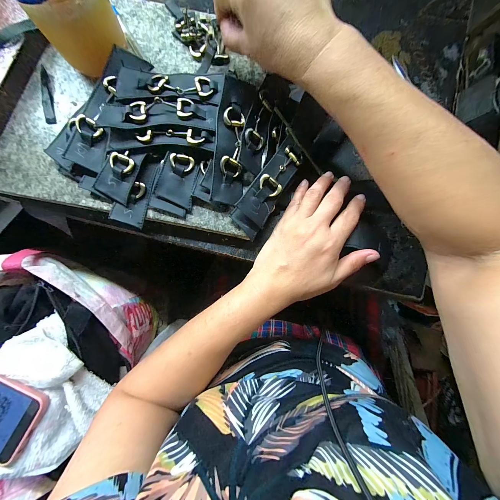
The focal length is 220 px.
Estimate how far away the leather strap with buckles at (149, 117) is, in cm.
23.7
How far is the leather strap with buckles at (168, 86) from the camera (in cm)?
24.3
